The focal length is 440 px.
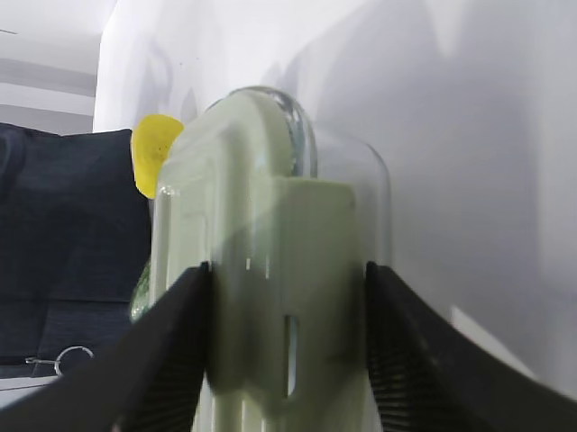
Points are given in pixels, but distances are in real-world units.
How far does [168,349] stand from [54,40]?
1.084m

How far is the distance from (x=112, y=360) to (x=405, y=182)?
0.335ft

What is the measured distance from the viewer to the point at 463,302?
121 mm

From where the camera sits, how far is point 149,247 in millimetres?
399

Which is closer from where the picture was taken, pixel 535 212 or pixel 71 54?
pixel 535 212

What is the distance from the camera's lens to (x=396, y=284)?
0.102 m

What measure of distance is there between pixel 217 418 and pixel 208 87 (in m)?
0.254

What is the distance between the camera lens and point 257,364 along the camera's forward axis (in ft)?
0.332

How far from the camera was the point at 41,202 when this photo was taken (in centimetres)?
36.4

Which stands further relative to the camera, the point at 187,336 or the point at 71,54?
the point at 71,54

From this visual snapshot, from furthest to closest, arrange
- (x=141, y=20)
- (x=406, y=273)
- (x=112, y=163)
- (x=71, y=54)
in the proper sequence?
(x=71, y=54)
(x=141, y=20)
(x=112, y=163)
(x=406, y=273)

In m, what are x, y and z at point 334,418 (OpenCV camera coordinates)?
(0.011, 0.052, 0.106)

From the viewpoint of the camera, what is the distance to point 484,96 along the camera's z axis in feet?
0.397

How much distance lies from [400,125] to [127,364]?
0.111 m

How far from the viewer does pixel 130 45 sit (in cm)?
62.0

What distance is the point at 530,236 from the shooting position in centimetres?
10.7

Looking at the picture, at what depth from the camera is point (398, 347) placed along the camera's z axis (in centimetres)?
8.8

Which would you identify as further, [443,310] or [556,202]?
[443,310]

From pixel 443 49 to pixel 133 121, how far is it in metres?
0.491

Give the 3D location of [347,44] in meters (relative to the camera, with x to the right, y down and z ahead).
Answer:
(0.023, -0.062, 0.178)

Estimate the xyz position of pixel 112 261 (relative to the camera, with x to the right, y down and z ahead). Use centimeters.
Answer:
(-15.1, 5.2, 37.5)

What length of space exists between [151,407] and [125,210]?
366 millimetres

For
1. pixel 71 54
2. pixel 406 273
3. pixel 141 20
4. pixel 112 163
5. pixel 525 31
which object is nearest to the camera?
pixel 525 31
